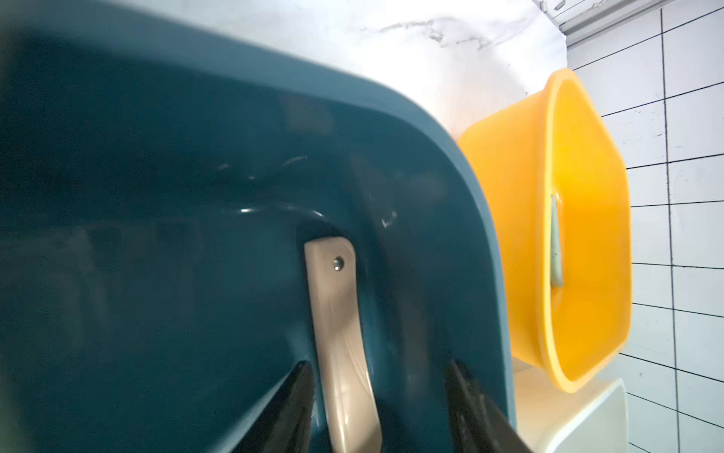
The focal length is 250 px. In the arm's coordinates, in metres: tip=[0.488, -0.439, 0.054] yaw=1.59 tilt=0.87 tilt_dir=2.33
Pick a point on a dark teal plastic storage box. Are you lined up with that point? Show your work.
Dark teal plastic storage box: at (154, 285)
Spot straight below the gripper: (358, 361)
Offset right in the image ≈ -0.064 m
Offset up in the image ≈ 0.033 m
Image right, in the arm's axes = (cos(yaw), sin(yaw)) = (cos(1.59), sin(1.59)) = (-0.019, 1.000)
Image up, in the arm's axes = (-sin(yaw), cos(yaw)) = (-1.000, -0.019)
Move = offset right · image right + offset up · image up = -0.064 · (-0.019, 1.000) + 0.033 · (-1.000, -0.019) = (-0.032, -0.065) m
New position = tip + move = (0.488, -0.439) + (-0.032, -0.065) = (0.456, -0.504) m
Distance to move = √((-0.032)² + (-0.065)²) = 0.072 m
Lined up (within 0.02 m)? 0.072 ≥ 0.02, so no
